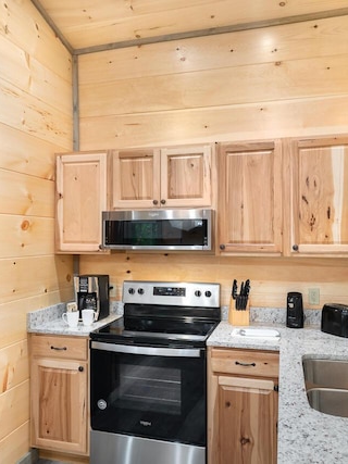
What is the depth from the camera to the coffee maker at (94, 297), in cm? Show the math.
Edge pixels: (96, 274), (96, 320)
Real size across the line of sight ≈ 31.9 cm
Apparent size = 320 - 274 = 46 px
Focal length ≈ 390 px
Distance = focal length · real size / apparent size = 390 · 31.9 / 46 = 270.5 cm
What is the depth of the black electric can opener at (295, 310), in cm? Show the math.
Edge pixels: (295, 291), (295, 328)
Real size across the line of sight ≈ 23.9 cm
Apparent size = 328 - 291 = 37 px
Distance = focal length · real size / apparent size = 390 · 23.9 / 37 = 251.9 cm
